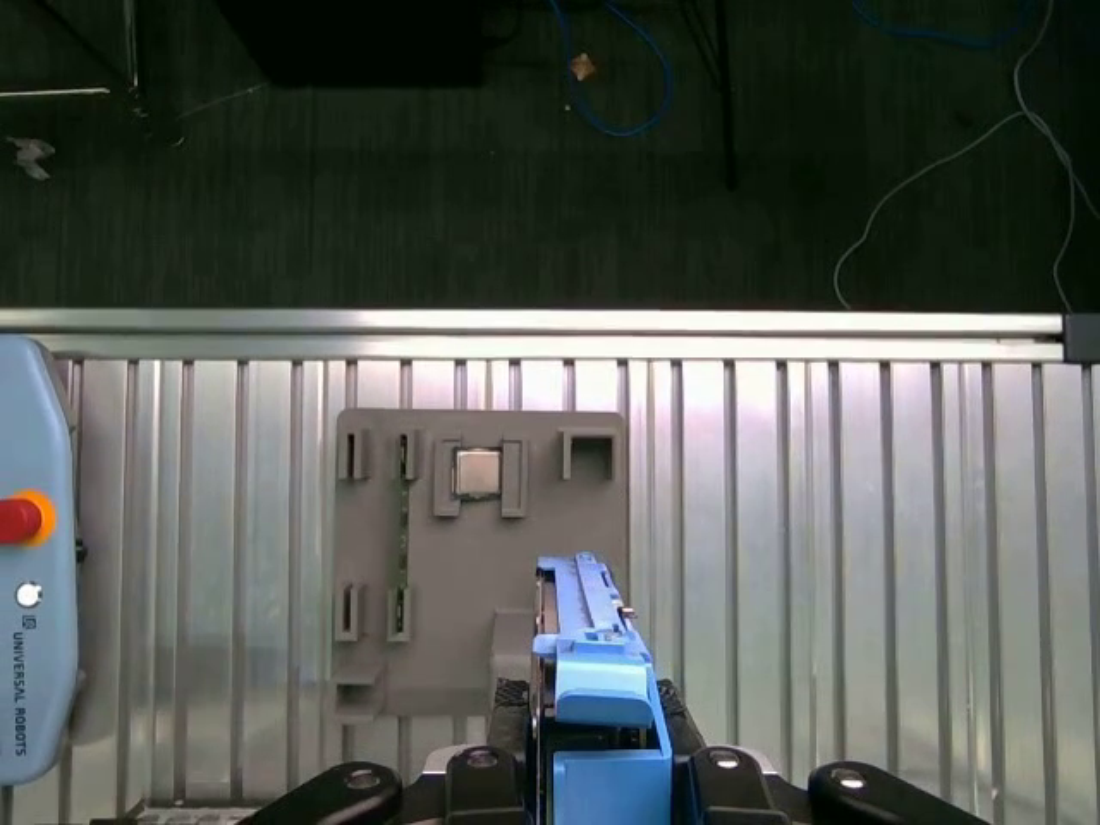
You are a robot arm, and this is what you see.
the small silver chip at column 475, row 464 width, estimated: 3.1 centimetres.
